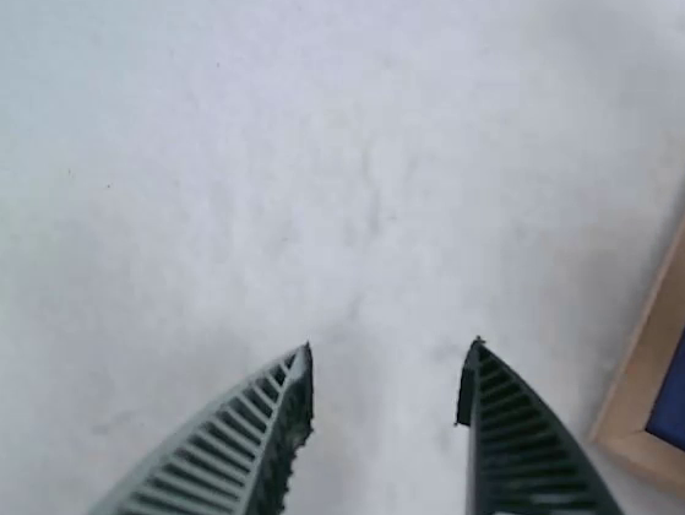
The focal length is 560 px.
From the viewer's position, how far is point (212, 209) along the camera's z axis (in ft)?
0.584

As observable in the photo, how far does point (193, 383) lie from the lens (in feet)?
0.523

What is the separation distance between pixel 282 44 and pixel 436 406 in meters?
0.134

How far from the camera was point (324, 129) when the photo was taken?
0.606 feet

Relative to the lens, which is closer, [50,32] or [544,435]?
[544,435]

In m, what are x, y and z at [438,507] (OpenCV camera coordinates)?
(0.024, 0.064, 0.144)

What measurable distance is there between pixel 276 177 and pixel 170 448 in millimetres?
103

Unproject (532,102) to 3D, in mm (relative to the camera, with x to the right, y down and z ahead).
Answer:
(61, -50, 182)

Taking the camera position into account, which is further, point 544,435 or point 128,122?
point 128,122

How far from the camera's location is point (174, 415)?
15.7 centimetres

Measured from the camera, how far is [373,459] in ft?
0.488

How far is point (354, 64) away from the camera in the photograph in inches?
7.61

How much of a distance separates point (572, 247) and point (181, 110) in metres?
0.134

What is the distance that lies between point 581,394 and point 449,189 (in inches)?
2.72

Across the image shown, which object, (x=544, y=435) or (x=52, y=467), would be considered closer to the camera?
(x=544, y=435)

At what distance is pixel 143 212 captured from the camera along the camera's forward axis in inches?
7.07

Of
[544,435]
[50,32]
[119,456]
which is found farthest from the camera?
[50,32]

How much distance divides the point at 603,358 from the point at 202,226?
0.123 m

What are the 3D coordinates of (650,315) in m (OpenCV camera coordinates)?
(0.080, 0.015, 0.148)

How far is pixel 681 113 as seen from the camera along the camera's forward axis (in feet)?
0.578

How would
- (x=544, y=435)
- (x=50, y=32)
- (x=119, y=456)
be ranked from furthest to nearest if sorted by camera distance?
(x=50, y=32) > (x=119, y=456) > (x=544, y=435)

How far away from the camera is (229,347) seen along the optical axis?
0.531 ft
